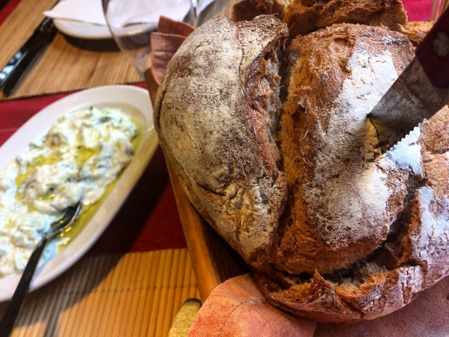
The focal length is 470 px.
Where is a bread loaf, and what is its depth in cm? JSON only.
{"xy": [227, 129], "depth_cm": 31.6}
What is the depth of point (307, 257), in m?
0.301
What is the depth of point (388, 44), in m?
0.317
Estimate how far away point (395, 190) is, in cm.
29.0
